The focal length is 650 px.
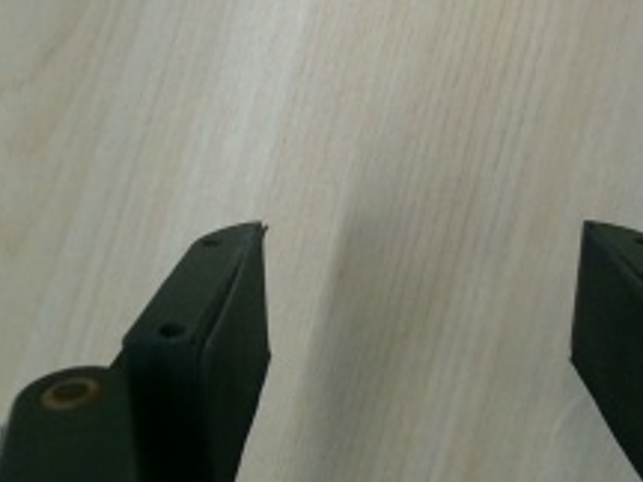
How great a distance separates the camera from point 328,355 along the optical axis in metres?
0.14

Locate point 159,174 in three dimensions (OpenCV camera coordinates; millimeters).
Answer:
(-35, -15, 145)

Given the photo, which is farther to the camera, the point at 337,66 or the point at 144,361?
the point at 337,66

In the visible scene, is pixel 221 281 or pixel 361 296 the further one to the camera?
pixel 361 296

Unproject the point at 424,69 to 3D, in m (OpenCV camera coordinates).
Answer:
(0.022, -0.036, 0.135)

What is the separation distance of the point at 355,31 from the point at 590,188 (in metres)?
0.06

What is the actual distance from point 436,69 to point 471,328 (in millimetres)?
55

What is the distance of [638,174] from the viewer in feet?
0.42

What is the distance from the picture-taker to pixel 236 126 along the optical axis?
0.14 meters

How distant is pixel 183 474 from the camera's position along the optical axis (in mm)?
75

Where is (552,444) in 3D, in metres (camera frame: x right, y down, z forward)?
(0.049, 0.043, 0.134)

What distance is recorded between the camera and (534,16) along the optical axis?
131 mm

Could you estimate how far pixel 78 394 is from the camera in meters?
0.07

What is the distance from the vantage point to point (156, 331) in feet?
0.24

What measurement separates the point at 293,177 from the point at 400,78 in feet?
0.10

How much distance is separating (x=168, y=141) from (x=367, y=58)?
0.155ft

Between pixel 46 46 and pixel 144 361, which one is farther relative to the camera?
pixel 46 46

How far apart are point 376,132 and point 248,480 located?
0.266 feet

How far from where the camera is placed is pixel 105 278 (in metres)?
0.15

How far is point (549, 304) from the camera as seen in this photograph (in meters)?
0.13

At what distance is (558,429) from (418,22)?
9.1 centimetres
